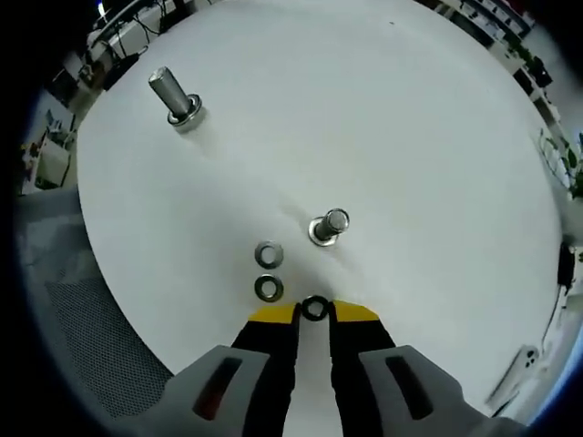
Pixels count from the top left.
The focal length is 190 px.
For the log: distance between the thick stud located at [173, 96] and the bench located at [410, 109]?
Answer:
~0.218 m
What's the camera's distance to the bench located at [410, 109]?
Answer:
~0.152 m
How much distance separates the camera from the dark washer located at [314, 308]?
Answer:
~0.122 m
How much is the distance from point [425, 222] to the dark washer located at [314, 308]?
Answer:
~0.108 m
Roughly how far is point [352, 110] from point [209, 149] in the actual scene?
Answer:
~0.127 m
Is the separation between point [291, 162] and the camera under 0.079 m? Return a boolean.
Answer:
false
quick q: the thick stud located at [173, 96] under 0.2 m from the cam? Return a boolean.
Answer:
true
